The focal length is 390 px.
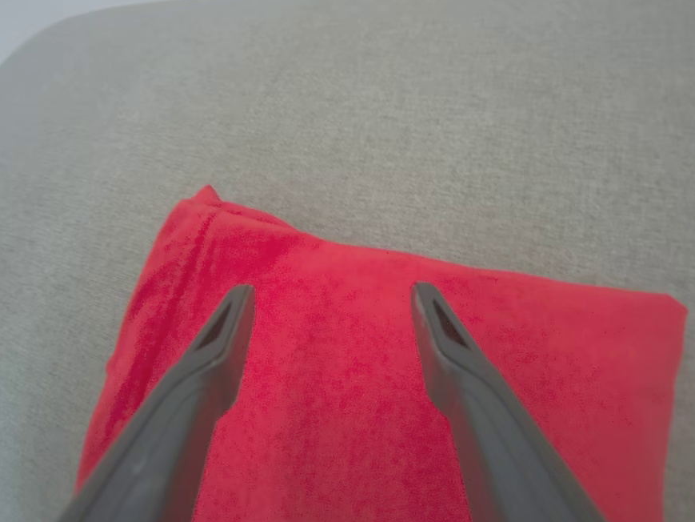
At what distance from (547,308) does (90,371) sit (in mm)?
226

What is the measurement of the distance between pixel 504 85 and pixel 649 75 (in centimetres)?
7.3

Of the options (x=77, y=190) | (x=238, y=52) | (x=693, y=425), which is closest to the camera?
(x=693, y=425)

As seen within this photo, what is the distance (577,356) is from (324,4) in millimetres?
316

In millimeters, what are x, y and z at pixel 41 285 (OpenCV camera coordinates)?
(-195, 15, 245)

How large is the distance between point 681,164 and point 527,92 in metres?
0.083

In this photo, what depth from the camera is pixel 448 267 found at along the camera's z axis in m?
0.169

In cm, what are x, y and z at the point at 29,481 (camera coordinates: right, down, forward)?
(-16.8, 11.7, 19.4)

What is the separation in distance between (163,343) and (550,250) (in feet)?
0.574

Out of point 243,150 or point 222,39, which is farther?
point 222,39

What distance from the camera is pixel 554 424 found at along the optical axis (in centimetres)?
12.6

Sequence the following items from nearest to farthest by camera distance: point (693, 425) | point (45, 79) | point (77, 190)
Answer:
point (693, 425)
point (77, 190)
point (45, 79)

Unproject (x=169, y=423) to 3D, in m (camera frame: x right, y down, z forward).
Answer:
(-0.031, 0.029, 0.067)

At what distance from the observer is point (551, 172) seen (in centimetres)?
19.0

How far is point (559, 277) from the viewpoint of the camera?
165 mm

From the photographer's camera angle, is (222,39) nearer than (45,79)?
Yes

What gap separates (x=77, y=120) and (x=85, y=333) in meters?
0.194

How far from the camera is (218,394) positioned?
8.2cm

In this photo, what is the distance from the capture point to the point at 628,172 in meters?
0.181

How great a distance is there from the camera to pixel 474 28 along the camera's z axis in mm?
259

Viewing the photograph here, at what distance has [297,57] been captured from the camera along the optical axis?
0.285 m

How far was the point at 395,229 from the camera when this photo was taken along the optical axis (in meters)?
0.194

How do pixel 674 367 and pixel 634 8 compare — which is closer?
pixel 674 367
